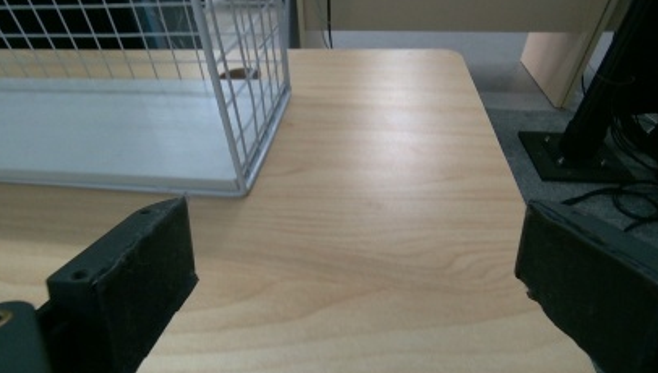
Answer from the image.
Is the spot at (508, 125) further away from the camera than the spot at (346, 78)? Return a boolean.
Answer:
true
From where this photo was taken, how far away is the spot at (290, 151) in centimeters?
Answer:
28.2 centimetres
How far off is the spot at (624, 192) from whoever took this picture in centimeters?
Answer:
115.6 centimetres
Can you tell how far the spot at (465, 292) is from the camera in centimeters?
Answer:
18.0 centimetres
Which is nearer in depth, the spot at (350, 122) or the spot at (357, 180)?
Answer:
the spot at (357, 180)
